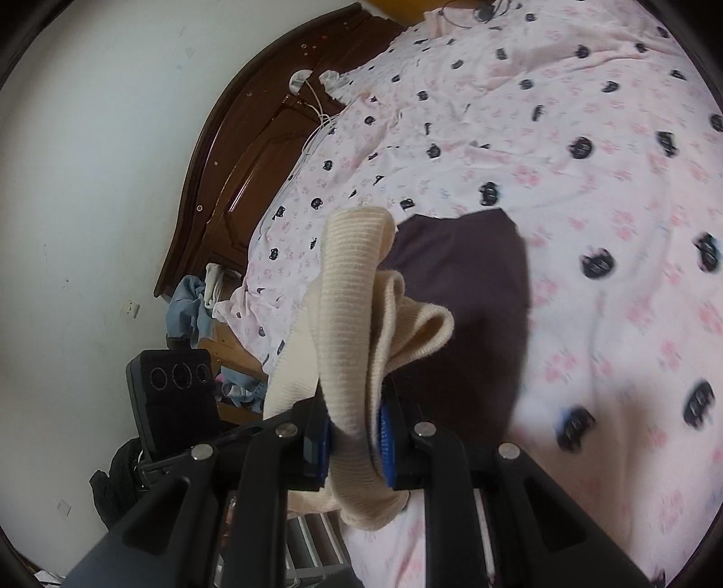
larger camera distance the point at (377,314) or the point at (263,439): The point at (377,314).
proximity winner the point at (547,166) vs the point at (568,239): The point at (568,239).
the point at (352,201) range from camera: 548mm.
